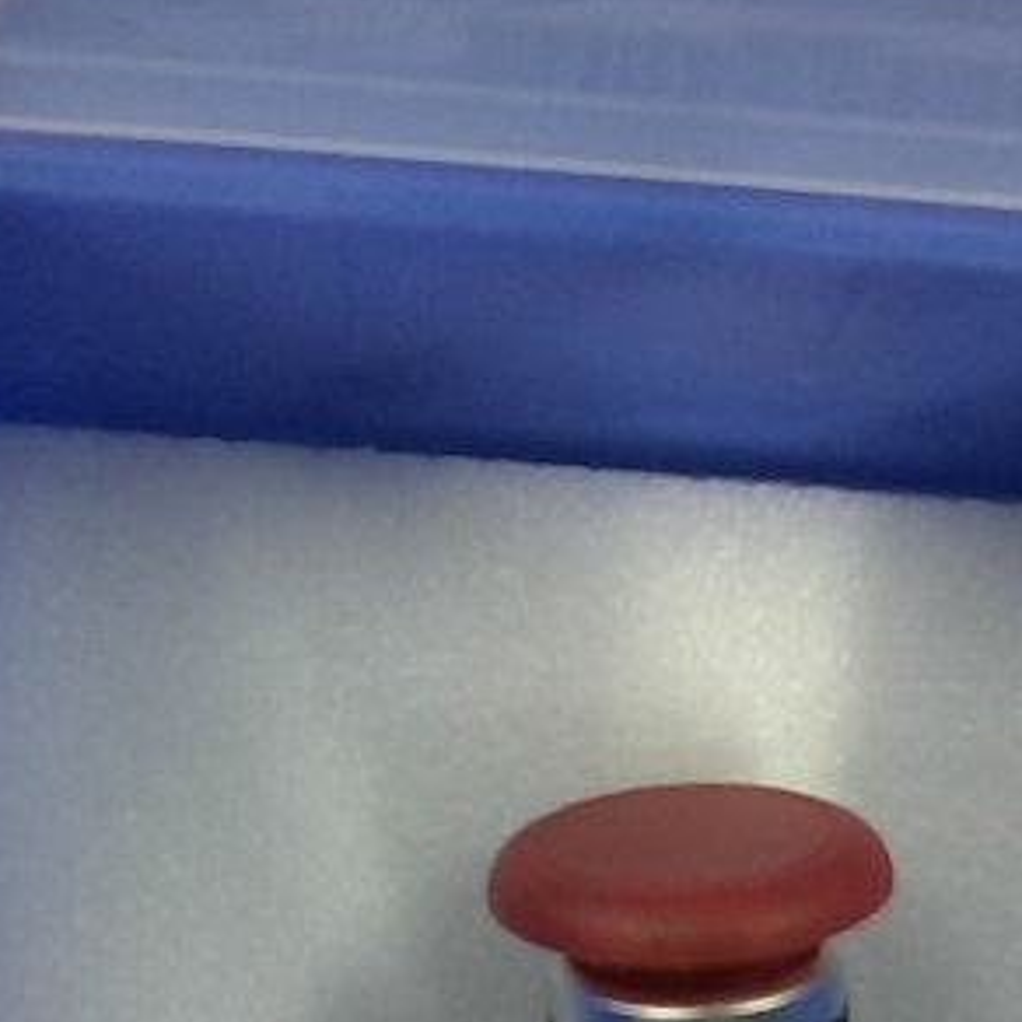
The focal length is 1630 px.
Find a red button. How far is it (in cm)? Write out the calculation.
Position in the image: (680, 890)
Edge pixels: (491, 894), (887, 894)
Size in the image = 887 - 491 = 396 px
Actual size ≈ 3.8 cm
Depth = focal length · actual size / size in the image = 1630 · 3.8 / 396 = 15.6 cm
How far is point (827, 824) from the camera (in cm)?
16.2
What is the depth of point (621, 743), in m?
0.177
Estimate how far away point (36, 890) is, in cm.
17.7
